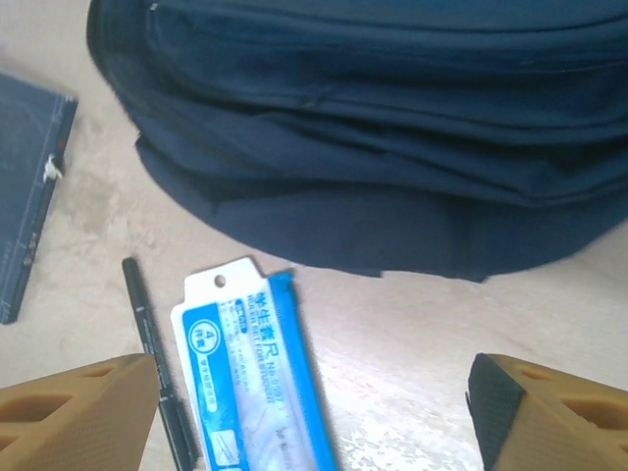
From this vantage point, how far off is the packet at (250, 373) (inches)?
8.6
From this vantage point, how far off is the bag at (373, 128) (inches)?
5.7
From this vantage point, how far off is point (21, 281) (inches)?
11.7
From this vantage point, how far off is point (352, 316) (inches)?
7.9
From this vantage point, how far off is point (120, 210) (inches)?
10.4
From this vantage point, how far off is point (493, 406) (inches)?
3.3
